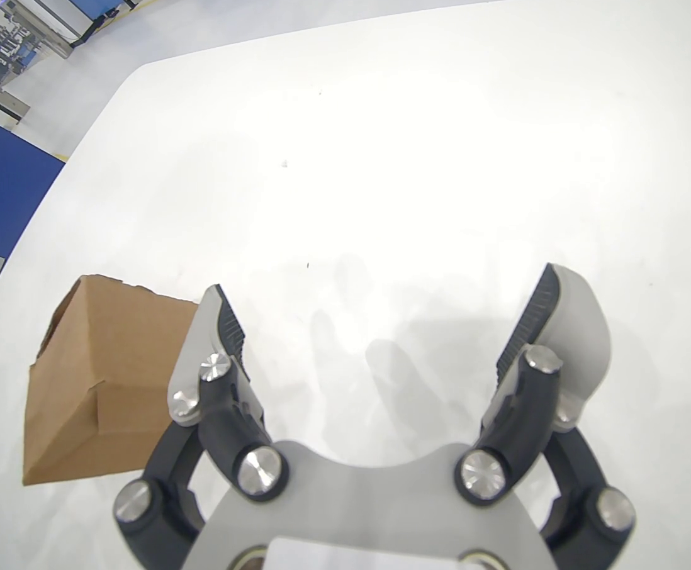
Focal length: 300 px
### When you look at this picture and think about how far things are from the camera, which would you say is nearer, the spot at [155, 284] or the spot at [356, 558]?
spot at [356, 558]

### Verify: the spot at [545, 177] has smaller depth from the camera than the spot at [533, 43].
Yes

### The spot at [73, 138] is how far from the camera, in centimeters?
285

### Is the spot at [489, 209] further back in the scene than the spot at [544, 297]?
Yes

